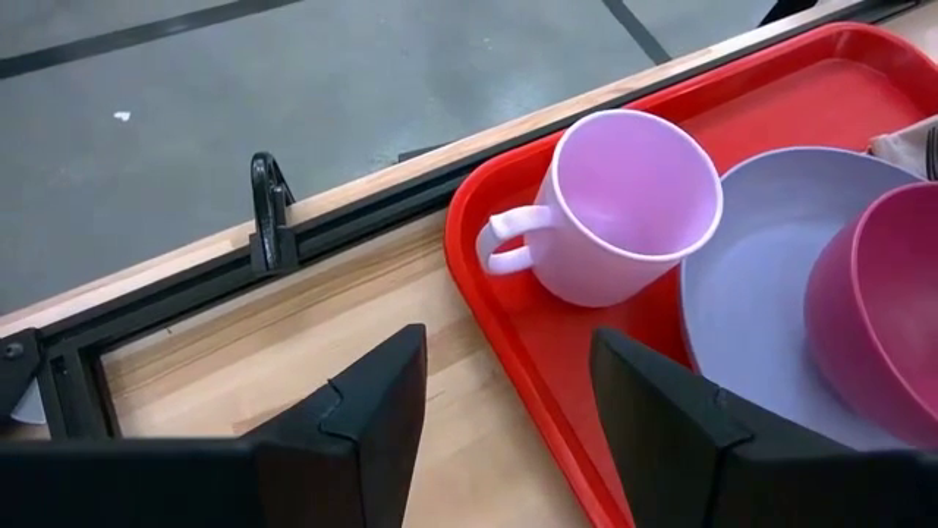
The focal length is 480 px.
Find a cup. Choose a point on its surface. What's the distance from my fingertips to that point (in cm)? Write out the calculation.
Where the fingertips would meet: pixel (516, 352), depth ≈ 11.0 cm
Cup: pixel (623, 213), depth ≈ 30.7 cm
Ahead = object depth − fingertip depth = 30.7 − 11.0 = 19.7 cm
Right of the fingertips ≈ 8.8 cm
Down from the fingertips ≈ -5.5 cm
Distance = √(ahead² + right² + down²) = √(19.7² + 8.8² + (-5.5)²) = 22.3 cm
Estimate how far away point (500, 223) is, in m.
0.231
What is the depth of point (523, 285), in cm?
30.6
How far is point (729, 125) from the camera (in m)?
0.376
